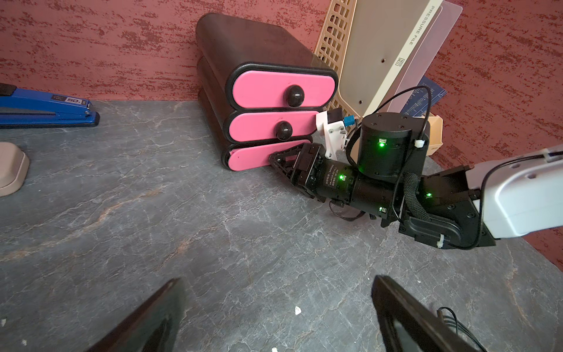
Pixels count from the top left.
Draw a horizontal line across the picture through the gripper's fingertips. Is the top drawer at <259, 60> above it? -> yes
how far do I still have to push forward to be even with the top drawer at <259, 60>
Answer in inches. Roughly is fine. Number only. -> 9
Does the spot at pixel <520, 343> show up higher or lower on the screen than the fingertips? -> lower
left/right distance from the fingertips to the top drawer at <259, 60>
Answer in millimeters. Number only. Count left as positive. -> +26
